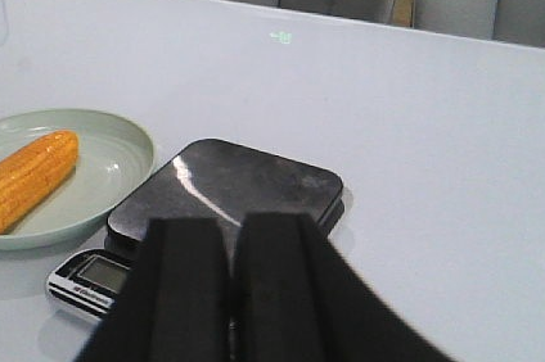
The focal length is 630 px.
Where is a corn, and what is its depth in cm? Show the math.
Pixel: (9, 189)
Endpoints: (0, 163), (33, 207)
Size in the image = sqrt((33 - 0)**2 + (207 - 163)**2) = 55 px
Physical size ~ 4.3 cm
Distance from the camera = focal length * physical size / size in the image = 630 * 4.3 / 55 = 49.3 cm
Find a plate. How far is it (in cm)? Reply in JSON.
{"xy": [115, 162], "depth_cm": 56.4}
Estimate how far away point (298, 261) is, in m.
0.098
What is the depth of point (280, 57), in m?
0.798
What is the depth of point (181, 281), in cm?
9.4
